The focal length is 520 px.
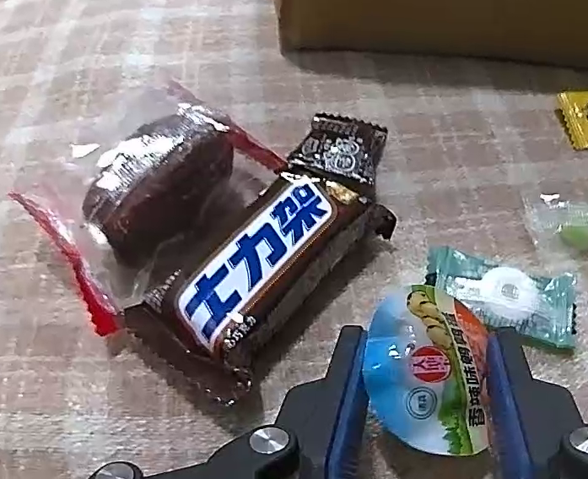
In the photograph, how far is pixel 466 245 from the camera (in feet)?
0.524

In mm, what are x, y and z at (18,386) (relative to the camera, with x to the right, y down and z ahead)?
(-82, 42, 132)

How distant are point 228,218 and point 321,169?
0.035 m

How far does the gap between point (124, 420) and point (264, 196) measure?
7.3 centimetres

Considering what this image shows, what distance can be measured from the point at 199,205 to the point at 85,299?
44mm

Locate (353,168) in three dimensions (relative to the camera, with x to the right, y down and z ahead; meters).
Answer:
(0.018, -0.022, 0.159)

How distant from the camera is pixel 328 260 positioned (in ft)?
0.464

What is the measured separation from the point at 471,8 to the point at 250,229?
5.25 inches

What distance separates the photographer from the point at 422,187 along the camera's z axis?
0.174m

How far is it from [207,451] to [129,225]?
6.3 centimetres

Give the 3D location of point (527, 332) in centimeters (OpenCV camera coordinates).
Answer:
(6.5, 2.7, 13.4)

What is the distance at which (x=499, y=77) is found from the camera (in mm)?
209

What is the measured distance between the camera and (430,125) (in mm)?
191

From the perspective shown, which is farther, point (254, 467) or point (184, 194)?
point (184, 194)

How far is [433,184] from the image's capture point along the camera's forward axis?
17.4 cm

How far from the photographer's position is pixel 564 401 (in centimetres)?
8.4

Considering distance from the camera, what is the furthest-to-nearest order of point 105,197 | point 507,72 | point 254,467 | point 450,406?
point 507,72, point 105,197, point 450,406, point 254,467

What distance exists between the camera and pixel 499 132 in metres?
0.189

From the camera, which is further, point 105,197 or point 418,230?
point 418,230

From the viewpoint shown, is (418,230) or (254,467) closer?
(254,467)

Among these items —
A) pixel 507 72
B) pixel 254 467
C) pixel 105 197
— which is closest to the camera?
pixel 254 467

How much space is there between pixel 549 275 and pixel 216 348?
0.104m

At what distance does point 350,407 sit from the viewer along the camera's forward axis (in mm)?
94
